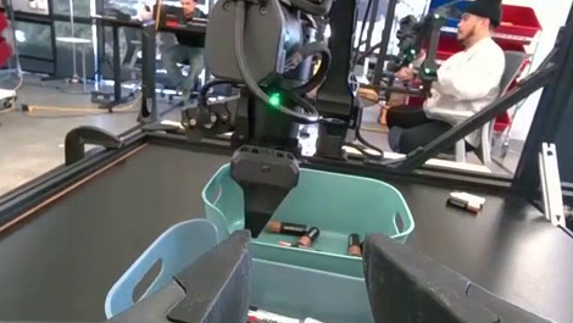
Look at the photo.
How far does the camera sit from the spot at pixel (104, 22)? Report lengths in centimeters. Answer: 356.0 centimeters.
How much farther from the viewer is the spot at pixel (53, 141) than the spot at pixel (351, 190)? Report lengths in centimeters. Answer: 244.8 centimeters.
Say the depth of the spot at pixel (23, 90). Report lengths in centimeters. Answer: 407.4 centimeters.
